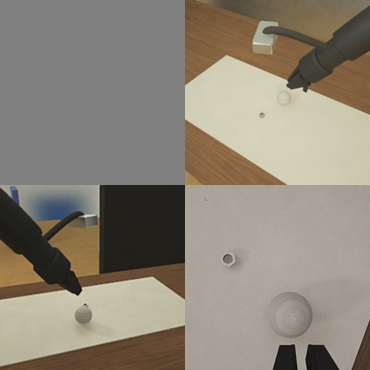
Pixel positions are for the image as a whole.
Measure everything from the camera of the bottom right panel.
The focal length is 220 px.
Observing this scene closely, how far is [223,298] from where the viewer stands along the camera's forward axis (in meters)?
0.202

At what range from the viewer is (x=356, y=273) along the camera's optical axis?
0.725ft

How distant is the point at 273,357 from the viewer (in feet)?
0.687

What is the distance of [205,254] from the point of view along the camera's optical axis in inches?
7.87

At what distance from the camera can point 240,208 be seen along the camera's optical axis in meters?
0.204

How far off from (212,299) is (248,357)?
0.210 ft

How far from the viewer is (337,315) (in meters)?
0.218

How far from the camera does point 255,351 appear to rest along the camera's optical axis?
207mm

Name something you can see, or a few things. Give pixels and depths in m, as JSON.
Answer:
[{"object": "nut", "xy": [225, 254], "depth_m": 0.196}, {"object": "ball", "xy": [290, 315], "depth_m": 0.171}]

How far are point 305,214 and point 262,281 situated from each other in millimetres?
77

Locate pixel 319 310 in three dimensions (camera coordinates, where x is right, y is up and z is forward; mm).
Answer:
(41, -33, 216)

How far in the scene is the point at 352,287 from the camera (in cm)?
22.0

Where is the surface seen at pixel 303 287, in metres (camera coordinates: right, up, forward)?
(0.026, -0.009, 0.213)

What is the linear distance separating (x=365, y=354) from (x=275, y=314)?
116 millimetres

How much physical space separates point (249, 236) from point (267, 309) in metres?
0.072
